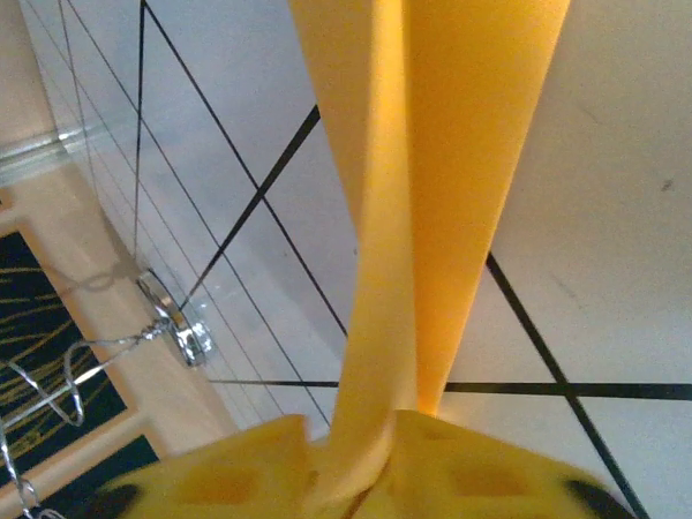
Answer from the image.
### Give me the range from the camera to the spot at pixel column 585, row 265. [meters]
Maybe 0.094 m.

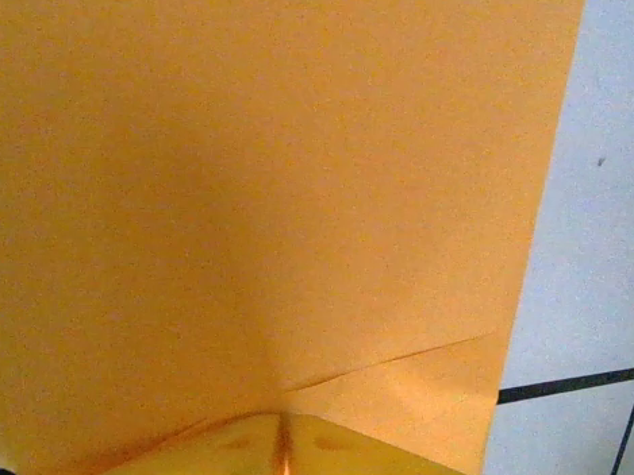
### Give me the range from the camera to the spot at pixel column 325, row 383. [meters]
Maybe 0.095 m.

